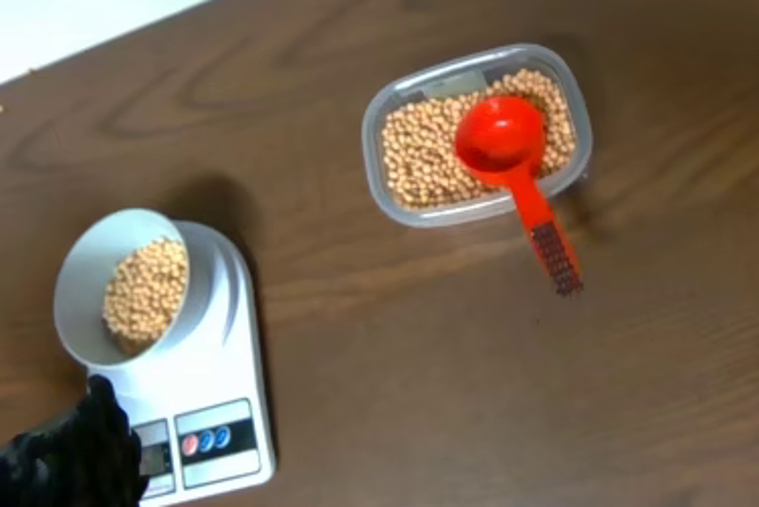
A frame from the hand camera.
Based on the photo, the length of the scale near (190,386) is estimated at 225 mm.
